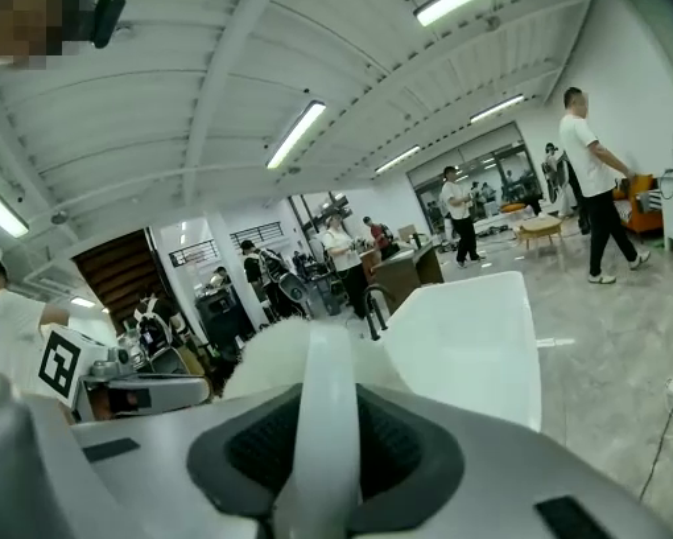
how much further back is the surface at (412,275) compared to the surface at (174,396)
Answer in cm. 168cm
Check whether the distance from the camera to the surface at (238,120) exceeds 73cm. yes
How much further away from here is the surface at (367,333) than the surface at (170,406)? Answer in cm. 212cm
